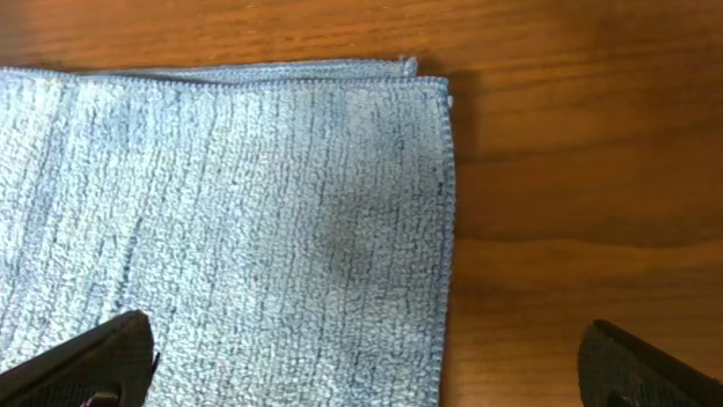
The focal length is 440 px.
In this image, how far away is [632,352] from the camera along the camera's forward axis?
0.078 metres

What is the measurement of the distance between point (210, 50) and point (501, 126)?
0.132 m

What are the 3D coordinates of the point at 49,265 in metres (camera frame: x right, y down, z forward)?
(-0.134, 0.027, 0.188)

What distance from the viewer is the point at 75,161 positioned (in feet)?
0.640

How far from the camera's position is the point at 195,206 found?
0.181 m

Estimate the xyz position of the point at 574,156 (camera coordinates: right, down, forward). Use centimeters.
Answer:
(7.7, -1.7, 15.7)

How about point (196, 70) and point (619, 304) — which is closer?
point (619, 304)

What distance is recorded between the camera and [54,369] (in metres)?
0.068

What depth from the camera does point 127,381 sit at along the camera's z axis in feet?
0.287

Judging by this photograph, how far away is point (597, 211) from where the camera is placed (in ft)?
0.498

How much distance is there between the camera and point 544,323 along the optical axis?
14.8 centimetres

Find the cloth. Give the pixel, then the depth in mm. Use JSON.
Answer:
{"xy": [205, 221], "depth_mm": 179}

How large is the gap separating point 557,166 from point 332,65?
9.6 centimetres

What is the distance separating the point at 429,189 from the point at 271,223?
0.205ft

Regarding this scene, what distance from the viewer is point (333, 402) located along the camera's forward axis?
0.507 ft

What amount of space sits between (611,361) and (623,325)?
70 mm

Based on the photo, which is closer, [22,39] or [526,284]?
[526,284]
